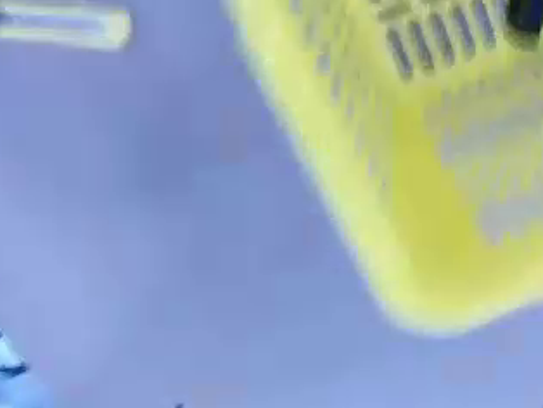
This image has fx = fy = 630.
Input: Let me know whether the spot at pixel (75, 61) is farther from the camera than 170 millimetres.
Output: yes
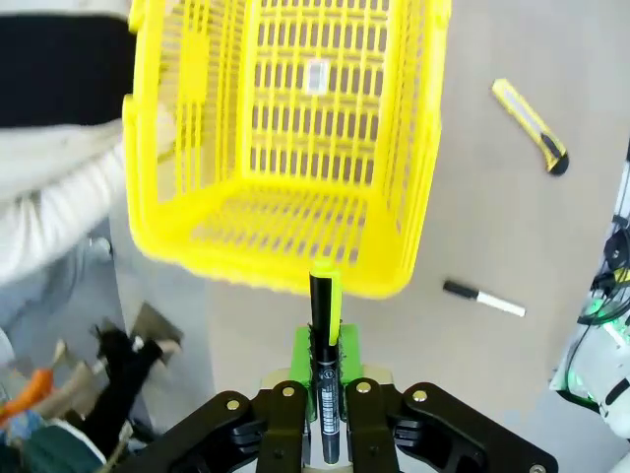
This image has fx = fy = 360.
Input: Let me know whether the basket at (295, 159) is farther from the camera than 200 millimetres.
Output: yes
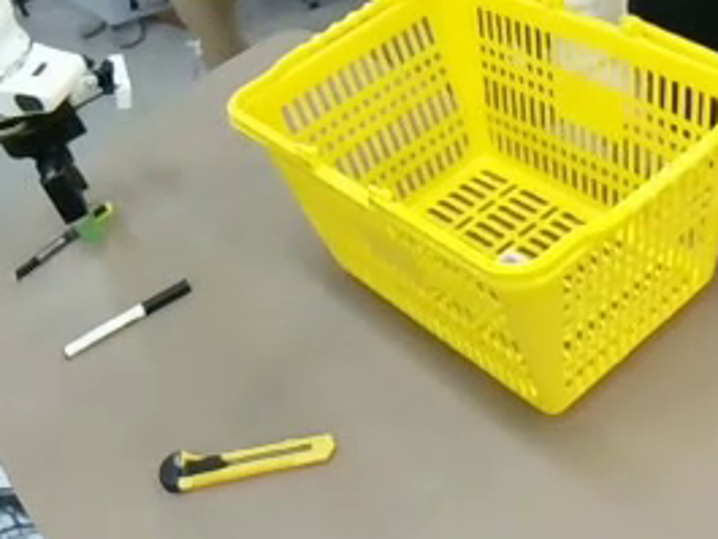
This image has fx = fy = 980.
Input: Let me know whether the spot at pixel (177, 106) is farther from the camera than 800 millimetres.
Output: yes
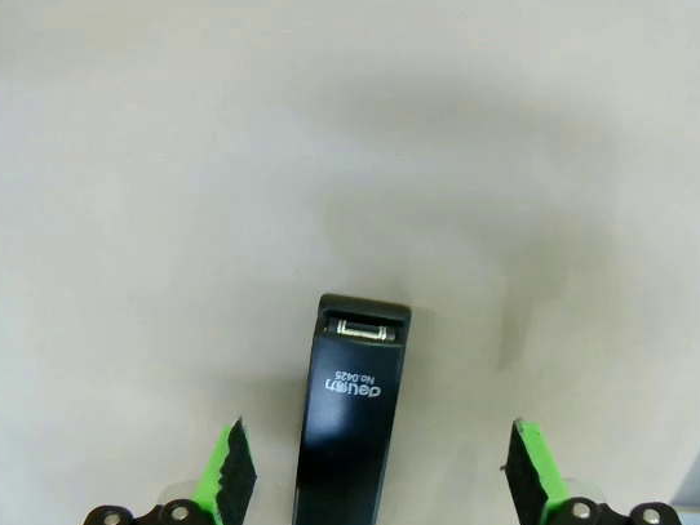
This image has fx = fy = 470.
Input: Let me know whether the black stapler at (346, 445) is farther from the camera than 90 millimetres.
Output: yes
